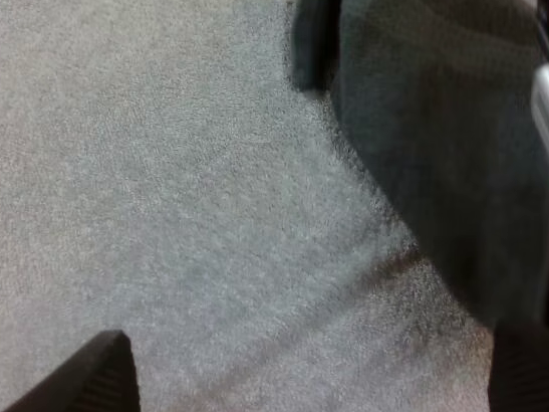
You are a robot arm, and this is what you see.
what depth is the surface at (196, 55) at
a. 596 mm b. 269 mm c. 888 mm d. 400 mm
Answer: d
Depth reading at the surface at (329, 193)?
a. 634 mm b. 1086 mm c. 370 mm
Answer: c
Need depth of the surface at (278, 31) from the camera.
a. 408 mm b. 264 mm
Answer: a
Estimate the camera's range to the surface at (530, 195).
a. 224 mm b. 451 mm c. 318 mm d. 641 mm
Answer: c
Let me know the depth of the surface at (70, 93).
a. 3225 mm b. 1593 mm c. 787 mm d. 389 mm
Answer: d
